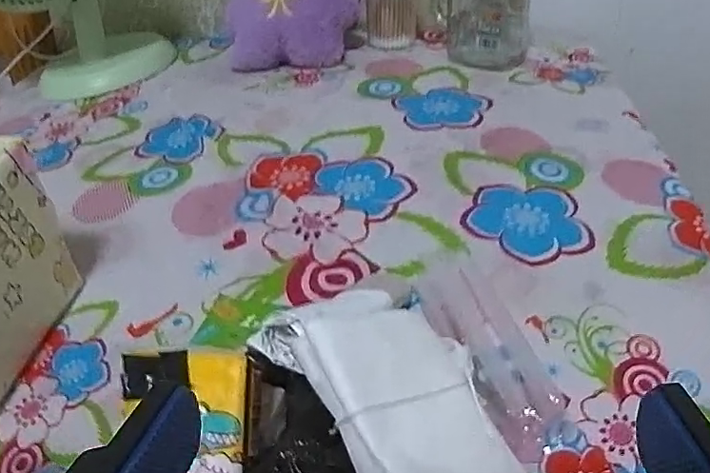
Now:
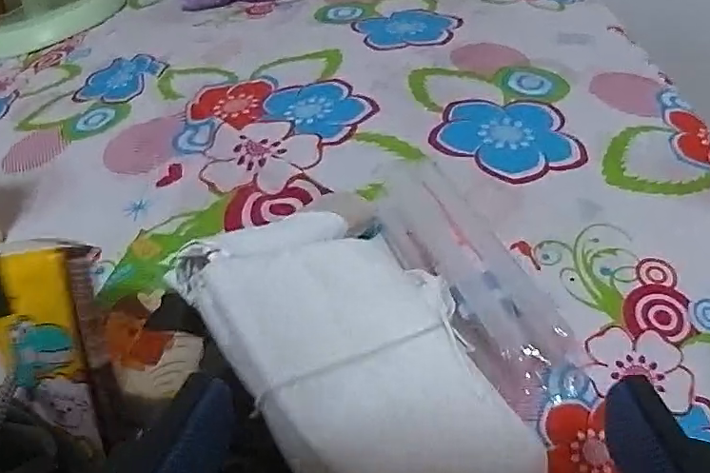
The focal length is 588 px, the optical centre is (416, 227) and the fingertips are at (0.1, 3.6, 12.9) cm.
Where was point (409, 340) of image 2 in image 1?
[444, 391]
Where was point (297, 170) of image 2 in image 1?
[348, 244]
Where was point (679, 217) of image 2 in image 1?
[668, 299]
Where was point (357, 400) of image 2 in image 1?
[408, 430]
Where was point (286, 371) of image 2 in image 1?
[361, 403]
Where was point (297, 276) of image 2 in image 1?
[370, 335]
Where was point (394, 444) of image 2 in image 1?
out of view
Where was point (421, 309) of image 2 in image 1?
[452, 369]
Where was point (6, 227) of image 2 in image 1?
[85, 274]
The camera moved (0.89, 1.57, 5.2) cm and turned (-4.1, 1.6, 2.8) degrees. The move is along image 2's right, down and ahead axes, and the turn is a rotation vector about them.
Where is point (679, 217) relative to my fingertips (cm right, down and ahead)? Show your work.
In image 1: (668, 299)
Lens distortion: noticeable, but triangulation still works here
With the camera's turn undone = (668, 299) rotated by (4.1, -1.6, -2.8) degrees = (650, 244)
Shift in x = 650 - 679 = -29 px
Pixels from centre = 650 - 416 = 234 px
Depth = (focal length × move right - pixels from centre × move ahead) / shift = (588 × 0.89 - 234 × 5.2) / (-29) = (523.32 - 1216.8) / (-29) = -693.48 / (-29) = 23.9 cm
Right of the camera ≈ 11.5 cm
Down from the camera ≈ -0.5 cm
Offset = (right, down, depth) - fingertips = (11.5, -0.5, 23.9) - (0.1, 3.6, 12.9) = (11.4, -4.1, 11.0) cm
If I closed now, would that point be between the fingertips? no
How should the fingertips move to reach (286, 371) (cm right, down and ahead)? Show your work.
In image 1: (361, 403)
Lens distortion: small
With the camera's turn undone = (361, 403) rotated by (4.1, -1.6, -2.8) degrees = (353, 361)
Shift in x = 353 - 286 = 67 px
Pixels from centre = 353 - 416 = -63 px
Depth = (focal length × move right - pixels from centre × move ahead) / shift = (588 × 0.89 - (-63) × 5.2) / 67 = (523.32 - (-327.6)) / 67 = 850.92 / 67 = 12.7 cm
Right of the camera = (x - centre x) × depth / focal length = (286 - 416) × 12.7 / 588 = -2.8 cm
Down from the camera = (y - centre y) × depth / focal length = (371 - 227) × 12.7 / 588 = 3.1 cm
Offset = (right, down, depth) - fingertips = (-2.8, 3.1, 12.7) - (0.1, 3.6, 12.9) = (-2.9, -0.5, -0.2) cm
If I closed now, would that point be between the fingertips? maybe
